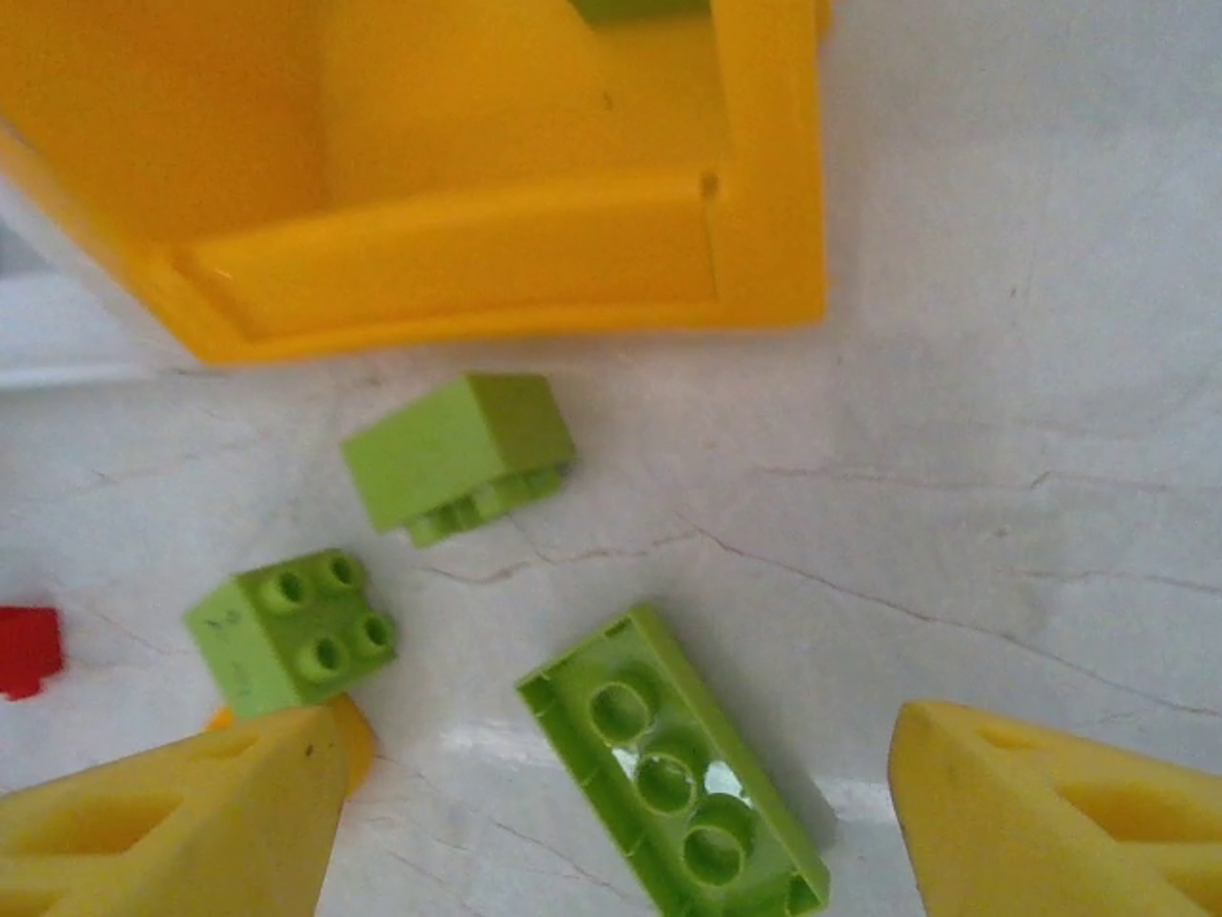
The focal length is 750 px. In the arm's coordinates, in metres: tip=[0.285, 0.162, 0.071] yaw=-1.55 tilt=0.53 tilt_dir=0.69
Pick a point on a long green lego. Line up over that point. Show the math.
Long green lego: at (673, 767)
Going straight down, the gripper lands at: (715, 620)
Offset right in the image: about -0.008 m
Offset up in the image: about -0.028 m
Image right, in the arm's axes = (cos(yaw), sin(yaw)) = (cos(-1.55), sin(-1.55)) = (0.021, -1.000)
Image up, in the arm's axes = (-sin(yaw), cos(yaw)) = (1.000, 0.021)
Move = offset right * image right + offset up * image up = -0.008 * (0.021, -1.000) + (-0.028) * (1.000, 0.021) = (-0.028, 0.007) m
Goal = tip + move = (0.285, 0.162) + (-0.028, 0.007) = (0.257, 0.169) m
Distance to move = sqrt((-0.028)^2 + 0.007^2) = 0.029 m
Lined up already (within 0.02 m)? 0.029 >= 0.02, so no
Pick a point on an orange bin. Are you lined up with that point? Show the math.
Orange bin: at (518, 251)
Going straight down, the gripper lands at: (715, 620)
Offset right in the image: about -0.022 m
Offset up in the image: about 0.065 m
Image right, in the arm's axes = (cos(yaw), sin(yaw)) = (cos(-1.55), sin(-1.55)) = (0.021, -1.000)
Image up, in the arm's axes = (-sin(yaw), cos(yaw)) = (1.000, 0.021)
Move = offset right * image right + offset up * image up = -0.022 * (0.021, -1.000) + 0.065 * (1.000, 0.021) = (0.065, 0.023) m
Goal = tip + move = (0.285, 0.162) + (0.065, 0.023) = (0.350, 0.185) m
Distance to move = sqrt(0.065^2 + 0.023^2) = 0.069 m
Lined up (within 0.02 m)? 0.069 >= 0.02, so no
